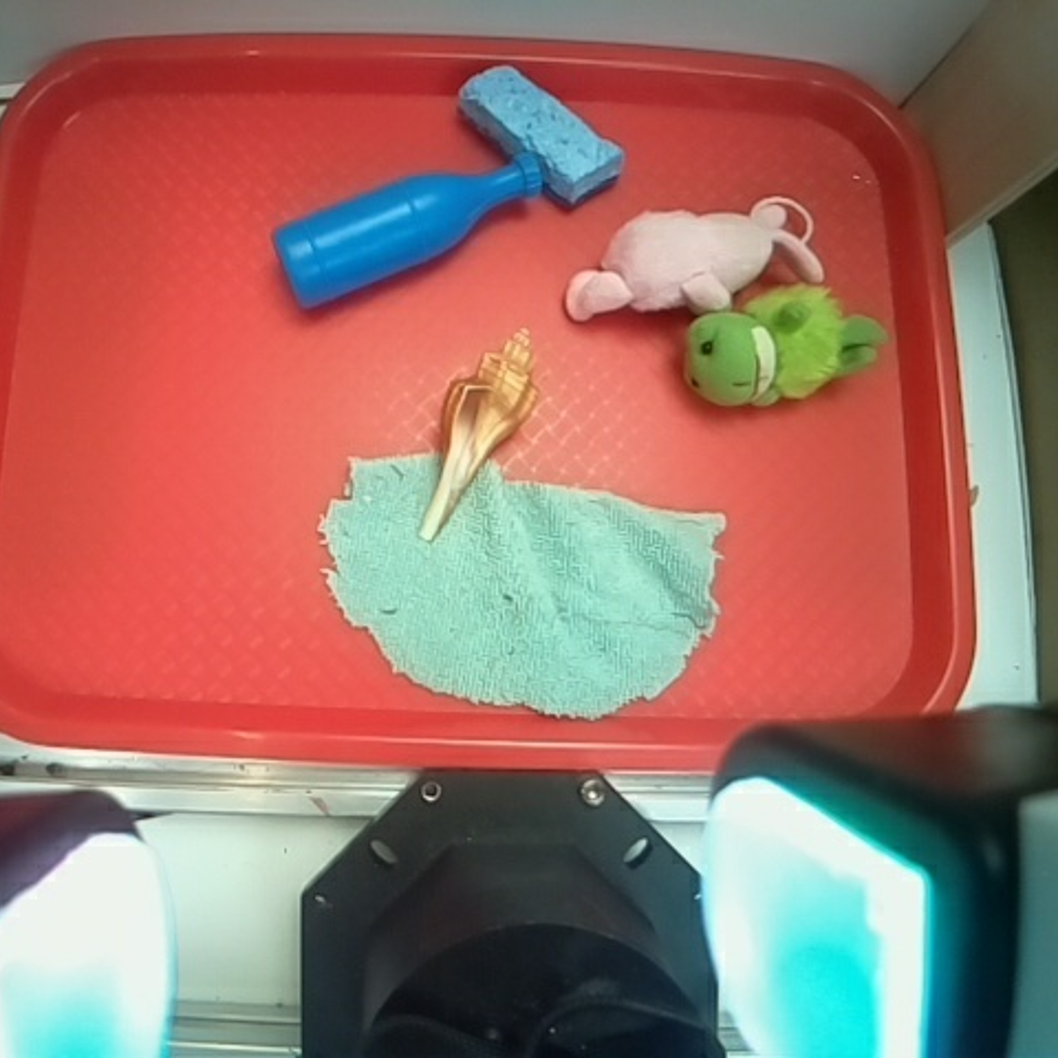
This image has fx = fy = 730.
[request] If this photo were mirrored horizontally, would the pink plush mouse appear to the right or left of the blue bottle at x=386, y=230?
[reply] left
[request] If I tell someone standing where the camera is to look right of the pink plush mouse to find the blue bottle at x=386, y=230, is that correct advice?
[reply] no
